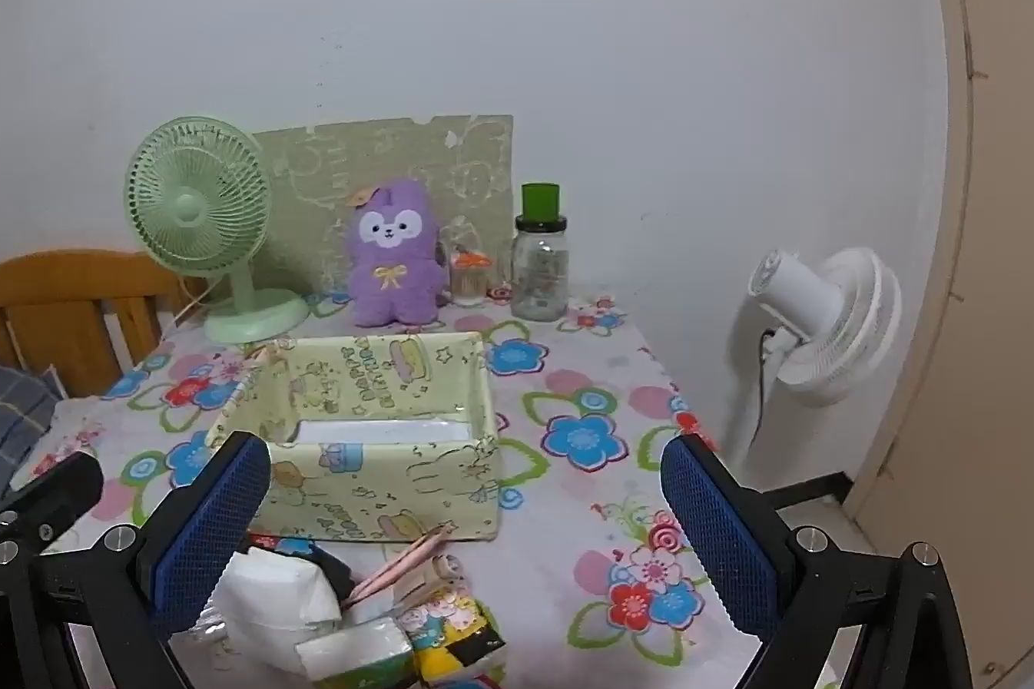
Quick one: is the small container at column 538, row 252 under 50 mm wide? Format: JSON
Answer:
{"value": false}
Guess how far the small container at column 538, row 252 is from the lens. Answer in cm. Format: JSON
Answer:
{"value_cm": 62.5}
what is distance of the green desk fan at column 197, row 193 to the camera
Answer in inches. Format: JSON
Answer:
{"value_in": 19.7}
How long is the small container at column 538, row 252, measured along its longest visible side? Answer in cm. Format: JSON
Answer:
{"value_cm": 18.9}
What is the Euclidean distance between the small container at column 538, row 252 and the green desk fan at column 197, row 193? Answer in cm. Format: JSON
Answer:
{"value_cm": 44.6}
